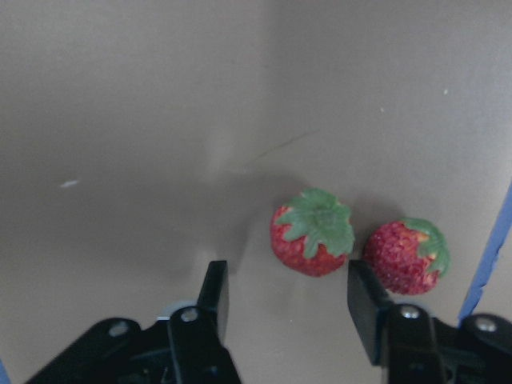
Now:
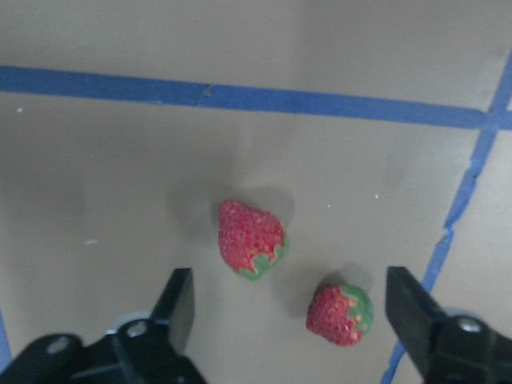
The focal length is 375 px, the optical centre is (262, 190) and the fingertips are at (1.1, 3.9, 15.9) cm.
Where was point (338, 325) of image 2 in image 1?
[407, 266]
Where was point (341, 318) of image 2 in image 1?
[409, 258]
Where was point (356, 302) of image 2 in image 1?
[427, 236]
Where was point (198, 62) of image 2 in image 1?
out of view
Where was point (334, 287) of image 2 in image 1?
[394, 222]
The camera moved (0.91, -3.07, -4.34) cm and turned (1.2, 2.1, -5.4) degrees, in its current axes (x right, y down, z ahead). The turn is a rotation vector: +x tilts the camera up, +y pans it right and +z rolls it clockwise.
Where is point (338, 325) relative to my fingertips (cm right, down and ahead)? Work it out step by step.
Same point in image 1: (407, 266)
Lens distortion: small
Corrected for the turn = (407, 266) rotated by (-1.2, -2.1, 5.4) degrees = (384, 286)
Disparity in x = 384 - 338 = 46 px
Pixels from centre = 384 - 262 = 122 px
Depth = (focal length * move right - pixels from centre * move ahead) / disparity = (375 * 0.91 - 122 * (-4.34)) / 46 = (341.25 - (-529.48)) / 46 = 870.73 / 46 = 18.9 cm
Right of the camera = (x - centre x) * depth / focal length = (338 - 262) * 18.9 / 375 = 3.8 cm
Down from the camera = (y - centre y) * depth / focal length = (325 - 190) * 18.9 / 375 = 6.8 cm
From the fingertips = (right, down, depth) - fingertips = (3.8, 6.8, 18.9) - (1.1, 3.9, 15.9) = (2.7, 2.9, 3.0) cm
If I closed now, would that point be between the fingertips? no
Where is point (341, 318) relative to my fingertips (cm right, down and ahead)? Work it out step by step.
Same point in image 1: (409, 258)
Lens distortion: small
Corrected for the turn = (409, 258) rotated by (-1.2, -2.1, 5.4) degrees = (387, 278)
Disparity in x = 387 - 341 = 46 px
Pixels from centre = 387 - 262 = 125 px
Depth = (focal length * move right - pixels from centre * move ahead) / disparity = (375 * 0.91 - 125 * (-4.34)) / 46 = (341.25 - (-542.5)) / 46 = 883.75 / 46 = 19.2 cm
Right of the camera = (x - centre x) * depth / focal length = (341 - 262) * 19.2 / 375 = 4.0 cm
Down from the camera = (y - centre y) * depth / focal length = (318 - 190) * 19.2 / 375 = 6.6 cm
From the fingertips = (right, down, depth) - fingertips = (4.0, 6.6, 19.2) - (1.1, 3.9, 15.9) = (2.9, 2.7, 3.3) cm
If I closed now, would that point be between the fingertips? no
